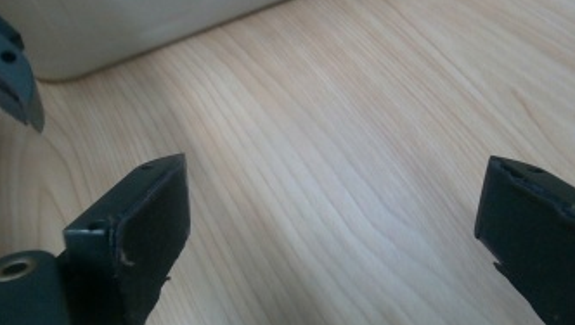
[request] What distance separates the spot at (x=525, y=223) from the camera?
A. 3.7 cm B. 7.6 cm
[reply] B
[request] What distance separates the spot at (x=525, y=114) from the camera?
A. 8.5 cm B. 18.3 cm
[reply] B
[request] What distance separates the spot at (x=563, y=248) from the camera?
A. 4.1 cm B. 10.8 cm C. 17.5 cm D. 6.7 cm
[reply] D
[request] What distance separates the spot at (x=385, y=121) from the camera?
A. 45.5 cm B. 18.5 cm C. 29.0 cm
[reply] B
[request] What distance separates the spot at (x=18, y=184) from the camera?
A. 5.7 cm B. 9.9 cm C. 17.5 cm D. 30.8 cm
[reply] C
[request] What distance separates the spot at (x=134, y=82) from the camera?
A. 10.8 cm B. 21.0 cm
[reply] B
